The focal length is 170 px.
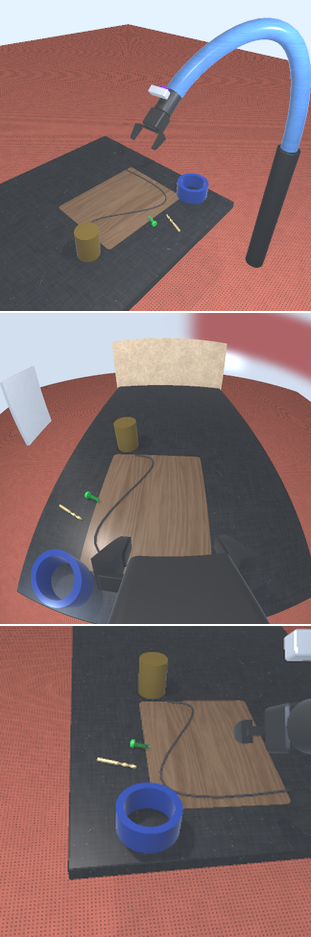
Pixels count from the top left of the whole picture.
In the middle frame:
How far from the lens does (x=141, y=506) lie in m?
0.34

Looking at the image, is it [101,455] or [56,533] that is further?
[101,455]

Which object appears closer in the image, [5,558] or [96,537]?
[96,537]

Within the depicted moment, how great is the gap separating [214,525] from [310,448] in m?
2.34

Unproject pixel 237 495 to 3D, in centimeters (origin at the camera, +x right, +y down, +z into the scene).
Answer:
(18.8, 6.3, 34.3)

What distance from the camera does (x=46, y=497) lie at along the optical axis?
1.14 meters

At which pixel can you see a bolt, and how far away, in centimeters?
(91, 496), 34.1 centimeters

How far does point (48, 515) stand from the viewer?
31.7 centimetres

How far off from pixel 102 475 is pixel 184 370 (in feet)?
2.54

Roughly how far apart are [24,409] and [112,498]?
2.06m

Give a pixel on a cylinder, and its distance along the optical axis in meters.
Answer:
(126, 434), 0.418 meters

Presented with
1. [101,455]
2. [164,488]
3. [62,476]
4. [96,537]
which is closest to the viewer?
[96,537]

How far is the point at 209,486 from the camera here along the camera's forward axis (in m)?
0.37

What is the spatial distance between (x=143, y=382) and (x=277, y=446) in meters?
1.61

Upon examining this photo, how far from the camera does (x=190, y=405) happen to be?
0.68 metres

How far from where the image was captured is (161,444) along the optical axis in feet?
1.58

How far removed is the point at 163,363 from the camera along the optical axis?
0.80m

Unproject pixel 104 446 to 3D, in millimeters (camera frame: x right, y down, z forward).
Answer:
(-158, -69, 487)

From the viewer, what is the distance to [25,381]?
140.2cm
